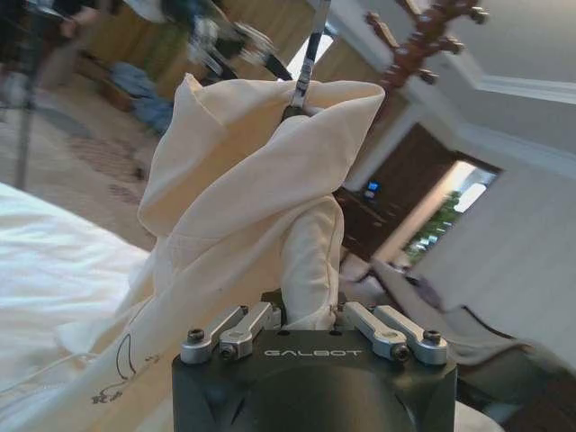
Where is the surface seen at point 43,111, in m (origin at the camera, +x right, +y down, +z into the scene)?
(-1.713, -0.766, 2.488)

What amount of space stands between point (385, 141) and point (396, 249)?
1.676 m

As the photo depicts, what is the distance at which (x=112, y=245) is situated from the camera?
72.8 cm

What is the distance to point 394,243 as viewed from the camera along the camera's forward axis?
17.798 ft

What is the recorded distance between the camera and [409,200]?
16.840 ft

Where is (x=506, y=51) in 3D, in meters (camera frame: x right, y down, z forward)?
(1.938, -1.456, 3.043)

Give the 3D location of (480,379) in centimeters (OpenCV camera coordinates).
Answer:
(149.4, 122.7, 265.9)

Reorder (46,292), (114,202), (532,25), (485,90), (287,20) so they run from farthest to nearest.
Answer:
1. (287,20)
2. (485,90)
3. (532,25)
4. (114,202)
5. (46,292)

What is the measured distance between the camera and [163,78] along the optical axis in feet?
14.199

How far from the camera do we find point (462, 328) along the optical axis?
3494 mm

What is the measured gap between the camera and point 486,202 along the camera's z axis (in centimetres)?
416.0

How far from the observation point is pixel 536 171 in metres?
3.835

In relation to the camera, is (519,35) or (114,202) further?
(519,35)

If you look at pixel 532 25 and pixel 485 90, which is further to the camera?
pixel 485 90

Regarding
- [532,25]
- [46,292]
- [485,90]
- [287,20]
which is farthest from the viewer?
[287,20]

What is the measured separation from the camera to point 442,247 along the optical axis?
434.7 cm

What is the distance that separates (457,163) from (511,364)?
3189 mm

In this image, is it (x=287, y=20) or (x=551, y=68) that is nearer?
(x=551, y=68)

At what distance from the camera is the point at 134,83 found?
362.1 cm

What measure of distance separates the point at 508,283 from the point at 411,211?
1.906m

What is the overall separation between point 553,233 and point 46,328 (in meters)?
4.122

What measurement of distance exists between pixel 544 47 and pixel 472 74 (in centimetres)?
101.2

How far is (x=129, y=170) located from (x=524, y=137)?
13.725ft
